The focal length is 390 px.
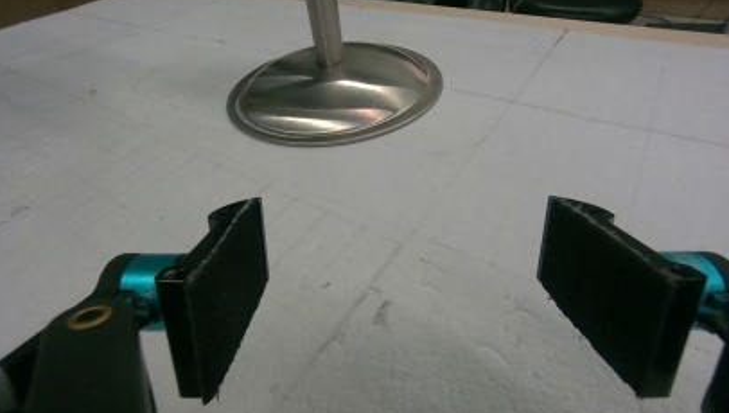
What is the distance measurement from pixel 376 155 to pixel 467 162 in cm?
4.8

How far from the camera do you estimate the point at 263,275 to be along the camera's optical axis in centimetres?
9.6

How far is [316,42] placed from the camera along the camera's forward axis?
25.0 centimetres

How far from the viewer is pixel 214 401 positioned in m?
0.123

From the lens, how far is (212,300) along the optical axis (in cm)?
7.1

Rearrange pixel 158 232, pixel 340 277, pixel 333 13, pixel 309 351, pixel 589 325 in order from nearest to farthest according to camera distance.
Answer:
pixel 589 325, pixel 309 351, pixel 340 277, pixel 158 232, pixel 333 13

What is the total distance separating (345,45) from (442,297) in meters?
0.233

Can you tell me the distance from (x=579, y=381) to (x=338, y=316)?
0.258 ft

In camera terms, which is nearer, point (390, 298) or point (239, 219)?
point (239, 219)

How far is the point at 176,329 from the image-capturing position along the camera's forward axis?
0.065 meters

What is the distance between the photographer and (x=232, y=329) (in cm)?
7.8

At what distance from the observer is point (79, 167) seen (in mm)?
228

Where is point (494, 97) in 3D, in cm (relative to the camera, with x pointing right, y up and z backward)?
(8.1, 6.8, -24.3)

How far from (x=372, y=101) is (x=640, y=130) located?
0.478ft

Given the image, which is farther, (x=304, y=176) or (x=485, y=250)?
(x=304, y=176)

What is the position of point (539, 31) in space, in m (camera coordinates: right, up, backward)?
(0.141, 0.141, -0.313)

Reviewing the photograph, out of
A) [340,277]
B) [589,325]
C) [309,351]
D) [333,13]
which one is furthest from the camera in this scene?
[333,13]

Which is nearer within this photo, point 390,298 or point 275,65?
point 390,298

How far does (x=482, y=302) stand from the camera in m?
0.140

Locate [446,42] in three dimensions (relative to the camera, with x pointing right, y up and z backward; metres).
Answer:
(0.066, 0.133, -0.314)

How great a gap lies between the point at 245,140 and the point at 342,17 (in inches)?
8.53

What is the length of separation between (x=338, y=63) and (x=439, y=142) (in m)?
0.094

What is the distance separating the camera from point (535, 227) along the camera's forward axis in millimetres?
163
